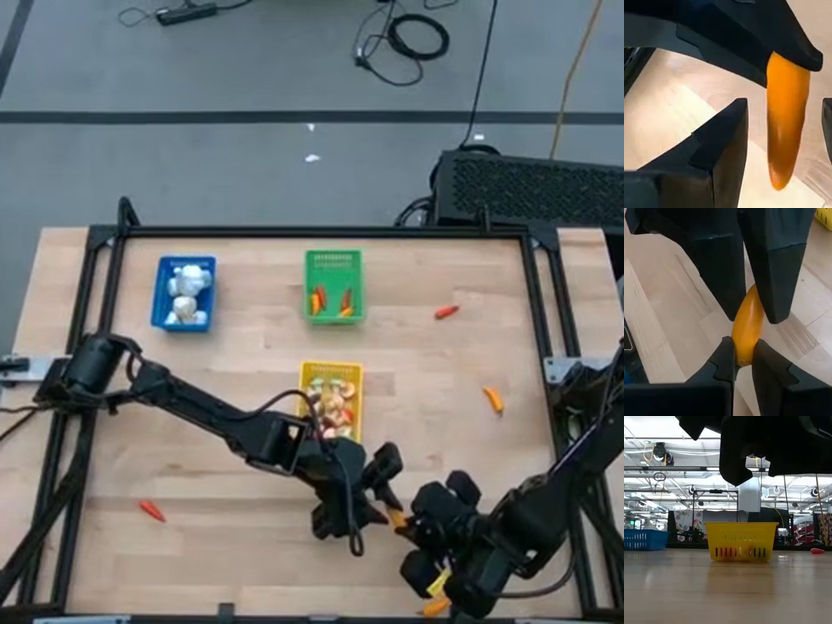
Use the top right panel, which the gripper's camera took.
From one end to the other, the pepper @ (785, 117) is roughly 0.044 m.
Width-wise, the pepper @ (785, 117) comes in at 0.013 m.
